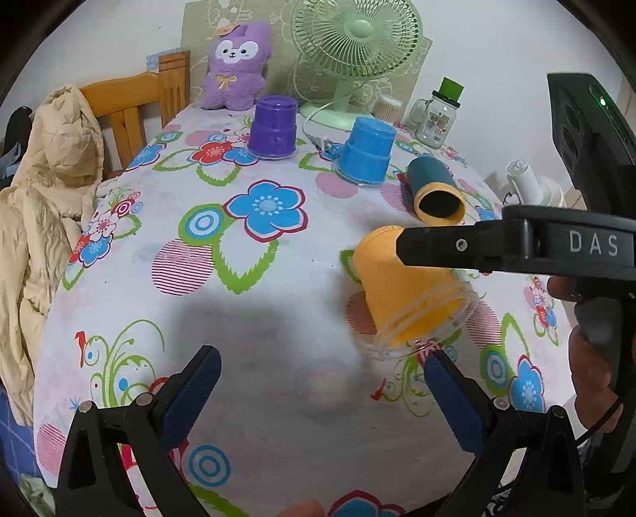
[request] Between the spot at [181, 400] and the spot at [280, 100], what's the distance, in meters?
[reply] 0.320 meters
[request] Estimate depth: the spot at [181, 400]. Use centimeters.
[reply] 6.9 centimeters
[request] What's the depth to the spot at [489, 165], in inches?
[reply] 26.8 inches
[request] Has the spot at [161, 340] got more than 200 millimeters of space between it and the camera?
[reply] no
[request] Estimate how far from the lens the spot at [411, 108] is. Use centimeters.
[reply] 52.6 centimeters
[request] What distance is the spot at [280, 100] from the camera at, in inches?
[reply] 9.7 inches
